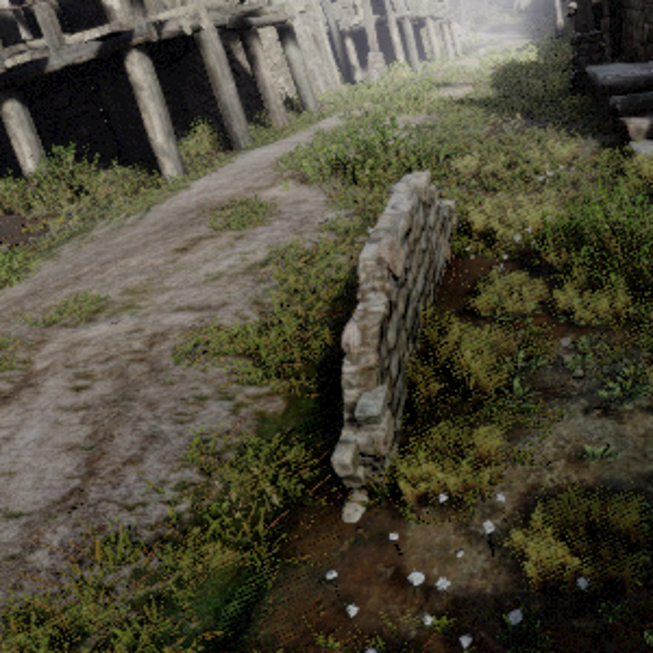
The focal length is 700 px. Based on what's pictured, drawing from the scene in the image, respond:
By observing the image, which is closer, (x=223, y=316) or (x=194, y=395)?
(x=194, y=395)

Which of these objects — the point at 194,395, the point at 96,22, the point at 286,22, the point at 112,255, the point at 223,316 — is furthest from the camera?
the point at 286,22

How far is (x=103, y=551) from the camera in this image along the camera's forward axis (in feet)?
12.4

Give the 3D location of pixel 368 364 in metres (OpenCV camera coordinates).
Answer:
(0.26, 0.20, 3.88)

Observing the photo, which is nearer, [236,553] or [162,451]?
[236,553]

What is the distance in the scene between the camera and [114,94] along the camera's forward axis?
14.5m

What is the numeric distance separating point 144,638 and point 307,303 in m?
3.21

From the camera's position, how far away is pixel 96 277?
25.1 feet

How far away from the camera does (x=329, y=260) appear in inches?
260

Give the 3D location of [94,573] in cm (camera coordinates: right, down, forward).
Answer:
(-101, 112, 365)

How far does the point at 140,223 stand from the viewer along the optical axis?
30.8 feet

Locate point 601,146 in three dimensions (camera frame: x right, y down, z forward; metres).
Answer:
(3.80, -2.49, 8.93)

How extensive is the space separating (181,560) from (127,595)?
0.25 m

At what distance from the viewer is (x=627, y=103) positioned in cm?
876

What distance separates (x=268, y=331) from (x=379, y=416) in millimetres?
1745

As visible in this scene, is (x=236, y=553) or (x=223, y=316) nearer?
(x=236, y=553)

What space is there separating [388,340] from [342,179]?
5.00 meters

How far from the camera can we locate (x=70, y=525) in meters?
3.96

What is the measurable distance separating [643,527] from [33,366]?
15.4 ft

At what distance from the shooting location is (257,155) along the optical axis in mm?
12007

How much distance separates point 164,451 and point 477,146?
7717 mm

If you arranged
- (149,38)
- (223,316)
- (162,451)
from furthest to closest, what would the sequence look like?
(149,38) > (223,316) > (162,451)

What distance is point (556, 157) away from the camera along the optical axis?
8.60 meters
